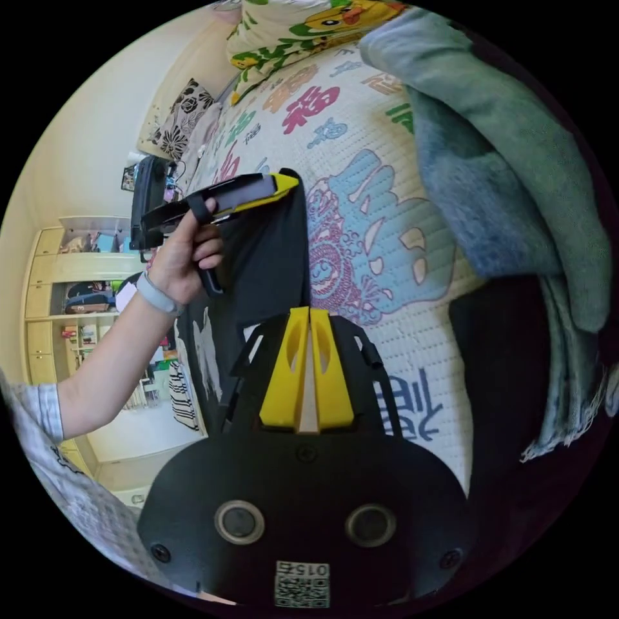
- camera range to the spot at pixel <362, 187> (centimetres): 11.7
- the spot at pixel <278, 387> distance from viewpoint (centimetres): 6.9
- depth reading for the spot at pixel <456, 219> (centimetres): 5.5
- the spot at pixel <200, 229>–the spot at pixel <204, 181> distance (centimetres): 47.3
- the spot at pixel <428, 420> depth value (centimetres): 9.2
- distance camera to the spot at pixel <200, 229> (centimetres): 16.5
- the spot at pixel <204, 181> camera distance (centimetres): 43.3
